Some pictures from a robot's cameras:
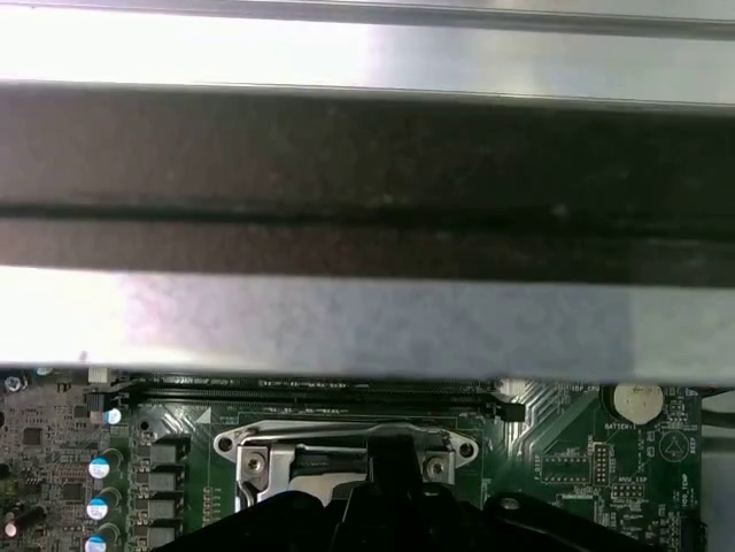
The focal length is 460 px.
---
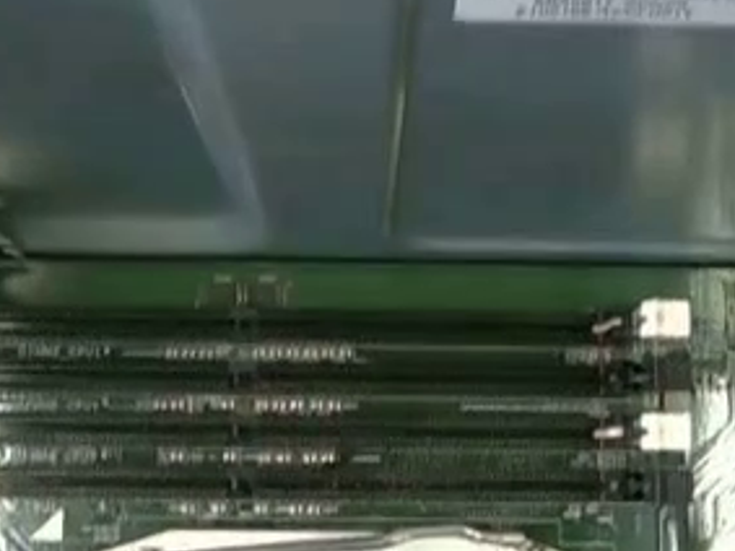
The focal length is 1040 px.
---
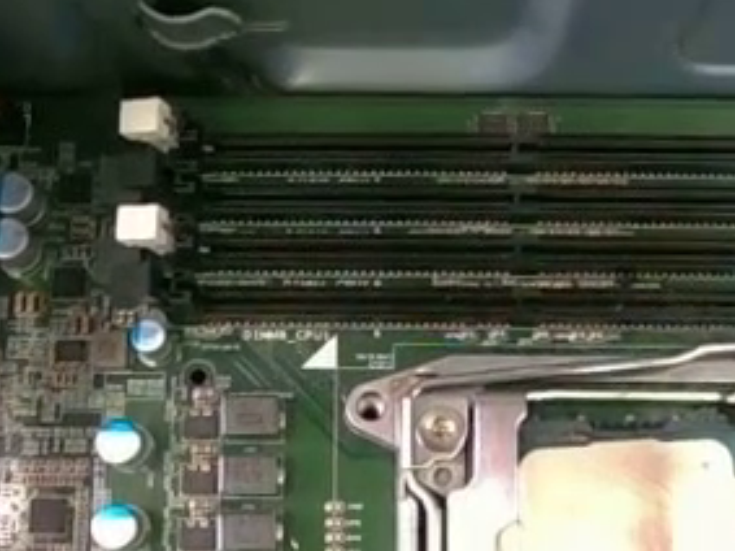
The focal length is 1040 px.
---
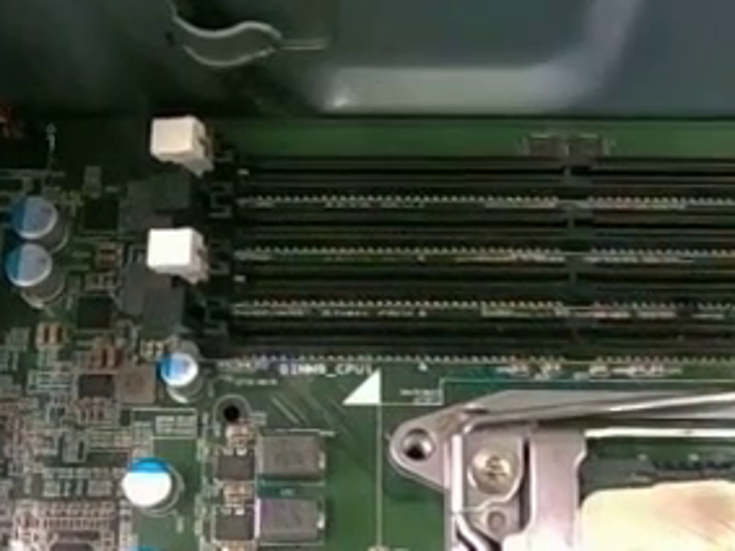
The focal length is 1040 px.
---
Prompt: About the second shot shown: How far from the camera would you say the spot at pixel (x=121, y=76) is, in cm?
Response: roughly 12.3 centimeters

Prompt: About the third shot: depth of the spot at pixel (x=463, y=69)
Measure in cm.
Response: roughly 20.6 centimeters

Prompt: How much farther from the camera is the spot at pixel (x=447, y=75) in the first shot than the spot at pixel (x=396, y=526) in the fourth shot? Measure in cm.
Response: 3.7 centimeters

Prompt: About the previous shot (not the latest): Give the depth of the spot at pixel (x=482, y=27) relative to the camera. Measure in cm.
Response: roughly 19.4 centimeters

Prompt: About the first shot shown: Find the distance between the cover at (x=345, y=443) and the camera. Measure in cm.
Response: roughly 17.5 centimeters

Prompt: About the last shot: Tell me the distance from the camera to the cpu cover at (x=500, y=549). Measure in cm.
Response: roughly 16.5 centimeters

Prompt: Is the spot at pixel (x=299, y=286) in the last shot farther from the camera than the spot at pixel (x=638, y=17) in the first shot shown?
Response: no

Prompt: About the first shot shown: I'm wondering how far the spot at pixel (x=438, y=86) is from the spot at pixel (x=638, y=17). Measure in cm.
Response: roughly 10.0 centimeters

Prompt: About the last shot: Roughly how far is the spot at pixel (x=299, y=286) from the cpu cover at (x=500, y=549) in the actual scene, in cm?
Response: roughly 5.7 centimeters

